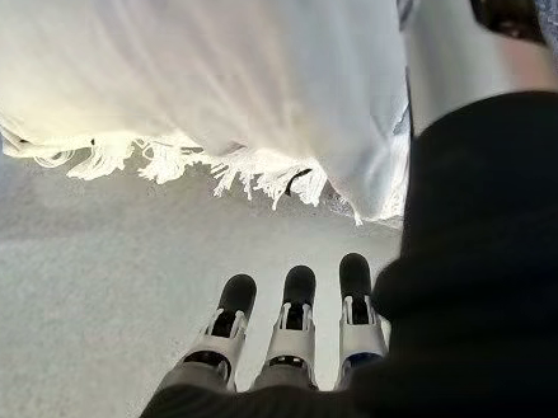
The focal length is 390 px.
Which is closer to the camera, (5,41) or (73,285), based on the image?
(5,41)

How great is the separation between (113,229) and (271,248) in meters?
0.17

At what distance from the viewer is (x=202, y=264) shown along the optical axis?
1.351 feet

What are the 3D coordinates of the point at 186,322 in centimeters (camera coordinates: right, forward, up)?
(-9.0, 40.5, -11.1)

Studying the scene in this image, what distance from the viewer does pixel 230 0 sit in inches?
5.83

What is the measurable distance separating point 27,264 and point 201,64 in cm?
24.8

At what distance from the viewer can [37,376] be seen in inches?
13.23

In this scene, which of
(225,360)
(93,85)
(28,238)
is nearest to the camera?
(225,360)

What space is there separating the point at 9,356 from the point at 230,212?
8.30 inches

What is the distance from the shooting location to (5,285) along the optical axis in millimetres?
320

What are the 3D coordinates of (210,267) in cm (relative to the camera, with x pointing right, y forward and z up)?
(-7.0, 41.7, -6.0)

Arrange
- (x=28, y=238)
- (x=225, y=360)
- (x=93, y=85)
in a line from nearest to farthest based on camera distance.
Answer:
(x=225, y=360)
(x=93, y=85)
(x=28, y=238)

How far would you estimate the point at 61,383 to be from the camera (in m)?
0.35

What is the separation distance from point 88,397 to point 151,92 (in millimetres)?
285

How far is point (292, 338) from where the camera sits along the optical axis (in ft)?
0.37

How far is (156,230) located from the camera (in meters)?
0.38

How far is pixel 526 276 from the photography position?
0.144ft

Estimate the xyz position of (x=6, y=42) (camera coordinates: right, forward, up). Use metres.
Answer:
(-0.167, 0.250, 0.104)

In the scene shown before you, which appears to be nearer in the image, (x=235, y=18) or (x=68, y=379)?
(x=235, y=18)

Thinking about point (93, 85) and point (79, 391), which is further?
point (79, 391)

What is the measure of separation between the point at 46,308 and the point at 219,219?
16.1 cm

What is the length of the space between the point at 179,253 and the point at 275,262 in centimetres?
11.7

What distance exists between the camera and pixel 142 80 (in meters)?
0.20
